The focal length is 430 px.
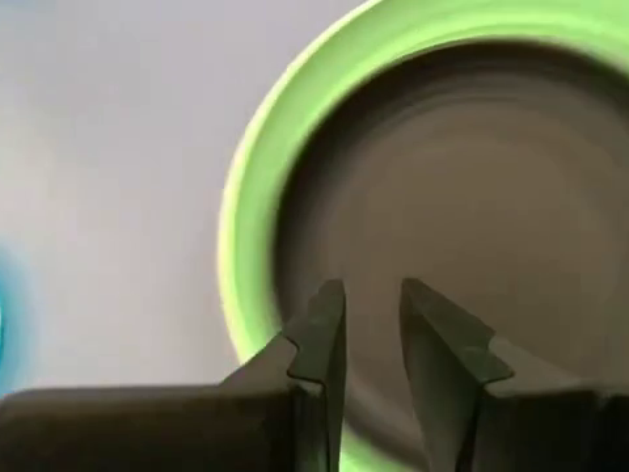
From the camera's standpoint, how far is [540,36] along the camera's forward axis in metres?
0.184

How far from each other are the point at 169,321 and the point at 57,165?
154mm

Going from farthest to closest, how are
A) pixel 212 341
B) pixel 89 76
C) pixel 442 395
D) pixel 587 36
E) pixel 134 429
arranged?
1. pixel 89 76
2. pixel 212 341
3. pixel 587 36
4. pixel 442 395
5. pixel 134 429

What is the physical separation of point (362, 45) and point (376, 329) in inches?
5.58

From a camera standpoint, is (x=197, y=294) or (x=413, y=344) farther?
(x=197, y=294)

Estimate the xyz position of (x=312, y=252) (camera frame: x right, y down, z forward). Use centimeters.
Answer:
(-0.1, 0.8, 21.6)

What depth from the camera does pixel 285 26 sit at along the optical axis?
0.857ft

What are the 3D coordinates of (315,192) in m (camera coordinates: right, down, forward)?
(0.001, -0.022, 0.216)

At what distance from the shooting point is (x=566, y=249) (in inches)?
7.27

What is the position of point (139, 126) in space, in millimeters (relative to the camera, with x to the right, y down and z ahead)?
(-120, -75, 296)

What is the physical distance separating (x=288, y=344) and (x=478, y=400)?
0.030m

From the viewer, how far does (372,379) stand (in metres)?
0.209

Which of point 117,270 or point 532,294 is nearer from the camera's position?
point 532,294

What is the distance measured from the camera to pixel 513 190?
0.193 m

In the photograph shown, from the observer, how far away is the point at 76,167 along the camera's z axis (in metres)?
0.315

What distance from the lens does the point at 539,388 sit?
0.057 meters

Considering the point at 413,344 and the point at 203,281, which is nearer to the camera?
the point at 413,344

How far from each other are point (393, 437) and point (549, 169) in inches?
5.60

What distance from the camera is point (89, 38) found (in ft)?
1.050

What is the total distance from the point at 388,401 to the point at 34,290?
0.274 m

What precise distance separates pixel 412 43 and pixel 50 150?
0.909ft

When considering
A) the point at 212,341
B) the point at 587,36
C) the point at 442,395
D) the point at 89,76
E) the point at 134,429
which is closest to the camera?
the point at 134,429

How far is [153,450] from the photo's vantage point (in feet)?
0.123
